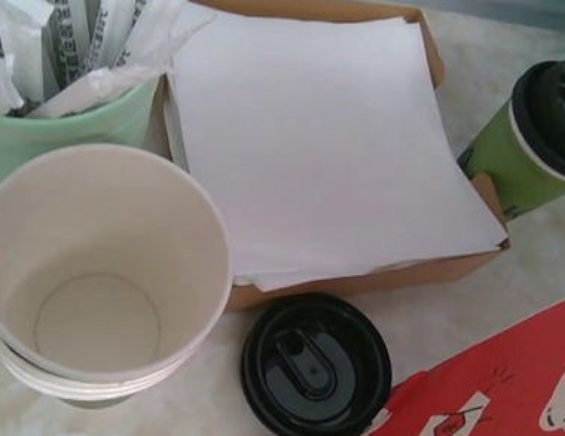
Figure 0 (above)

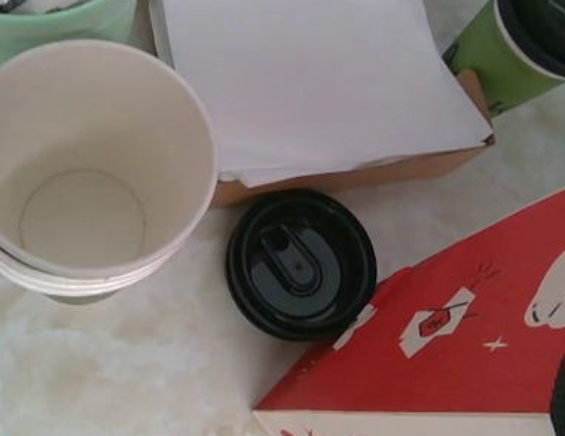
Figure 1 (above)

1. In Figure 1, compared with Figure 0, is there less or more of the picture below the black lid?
More.
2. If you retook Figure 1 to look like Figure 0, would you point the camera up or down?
Up.
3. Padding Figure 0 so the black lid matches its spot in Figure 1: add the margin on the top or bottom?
Bottom.
